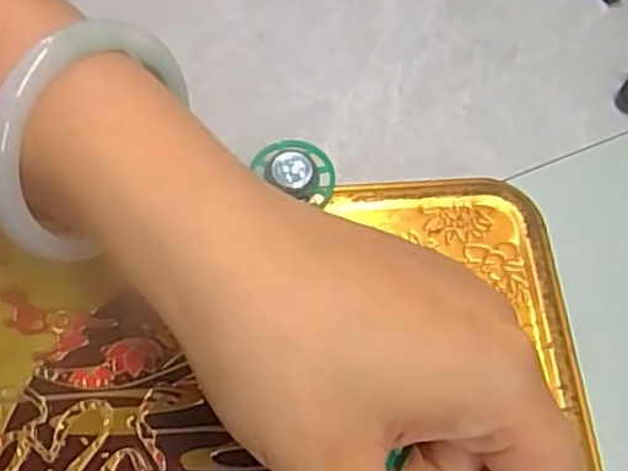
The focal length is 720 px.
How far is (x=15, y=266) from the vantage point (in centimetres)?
21.9

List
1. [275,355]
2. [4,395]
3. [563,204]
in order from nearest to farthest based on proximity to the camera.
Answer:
[275,355], [4,395], [563,204]

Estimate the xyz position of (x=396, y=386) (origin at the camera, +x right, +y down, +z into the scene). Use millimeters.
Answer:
(17, 31, 150)

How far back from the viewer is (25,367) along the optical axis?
0.206 m

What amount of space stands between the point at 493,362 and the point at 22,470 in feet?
0.432

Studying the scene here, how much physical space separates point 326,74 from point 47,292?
0.128 meters

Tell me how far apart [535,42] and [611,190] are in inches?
2.52

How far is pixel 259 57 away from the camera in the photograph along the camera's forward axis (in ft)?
0.883

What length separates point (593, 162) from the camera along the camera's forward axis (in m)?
0.261

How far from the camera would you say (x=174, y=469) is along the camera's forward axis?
0.199 metres

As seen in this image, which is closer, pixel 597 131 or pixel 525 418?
pixel 525 418

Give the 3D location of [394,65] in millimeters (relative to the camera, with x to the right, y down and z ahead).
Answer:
(30, -63, 271)

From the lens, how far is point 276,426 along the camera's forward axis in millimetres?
151

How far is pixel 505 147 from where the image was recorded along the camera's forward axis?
260 mm

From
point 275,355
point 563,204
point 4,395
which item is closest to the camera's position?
point 275,355

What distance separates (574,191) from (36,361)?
0.613 ft

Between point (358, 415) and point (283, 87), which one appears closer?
point (358, 415)

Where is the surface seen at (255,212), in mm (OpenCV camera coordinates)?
(-13, -5, 163)

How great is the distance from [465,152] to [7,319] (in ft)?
0.531

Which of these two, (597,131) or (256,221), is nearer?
(256,221)

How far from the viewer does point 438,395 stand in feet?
0.498

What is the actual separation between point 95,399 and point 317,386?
86 mm

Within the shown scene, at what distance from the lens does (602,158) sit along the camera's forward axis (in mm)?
262
